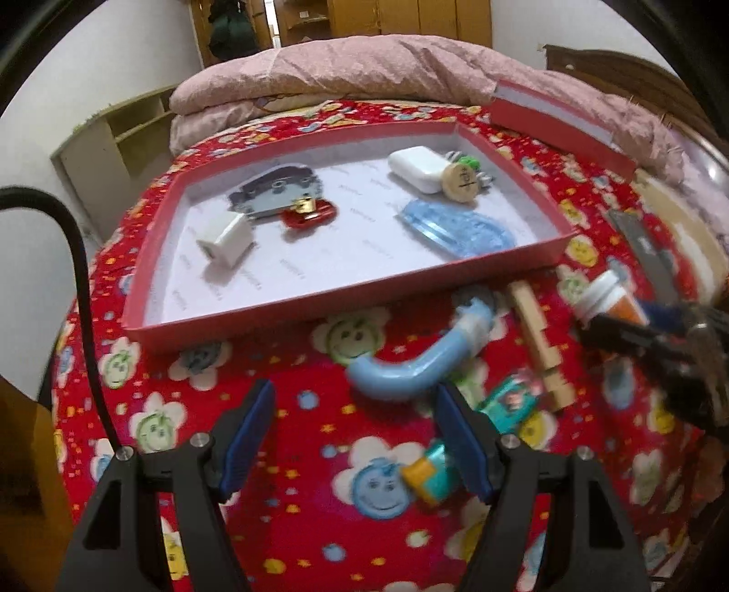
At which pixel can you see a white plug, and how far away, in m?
(225, 238), 0.153 m

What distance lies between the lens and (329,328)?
0.144m

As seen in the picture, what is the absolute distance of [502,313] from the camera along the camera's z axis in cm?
14.2

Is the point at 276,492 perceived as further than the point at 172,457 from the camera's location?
Yes

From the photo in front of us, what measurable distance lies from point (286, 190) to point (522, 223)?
18.9 cm

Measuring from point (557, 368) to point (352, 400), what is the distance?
0.108m

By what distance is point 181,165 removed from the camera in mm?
351

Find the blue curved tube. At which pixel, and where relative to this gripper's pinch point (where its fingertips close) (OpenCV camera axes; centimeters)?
(409,364), offset (2.4, -1.3, -1.6)

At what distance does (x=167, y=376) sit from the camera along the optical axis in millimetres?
133

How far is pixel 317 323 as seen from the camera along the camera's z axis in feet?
0.475

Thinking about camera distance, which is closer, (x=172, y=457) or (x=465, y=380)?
(x=172, y=457)

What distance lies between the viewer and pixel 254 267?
0.167 m

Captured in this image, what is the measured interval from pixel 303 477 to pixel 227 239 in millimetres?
138

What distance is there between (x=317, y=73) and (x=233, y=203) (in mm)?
580

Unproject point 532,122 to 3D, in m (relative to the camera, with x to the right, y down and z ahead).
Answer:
(0.276, -0.290, 0.287)

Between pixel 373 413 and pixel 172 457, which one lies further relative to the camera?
pixel 373 413

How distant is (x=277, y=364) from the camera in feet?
0.445

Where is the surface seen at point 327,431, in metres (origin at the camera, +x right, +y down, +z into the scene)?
(-0.011, 0.054, 0.117)

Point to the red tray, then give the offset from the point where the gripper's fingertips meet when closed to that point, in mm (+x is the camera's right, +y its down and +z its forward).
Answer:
(346, 291), offset (-3, -43, -8)

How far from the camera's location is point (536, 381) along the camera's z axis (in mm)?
110
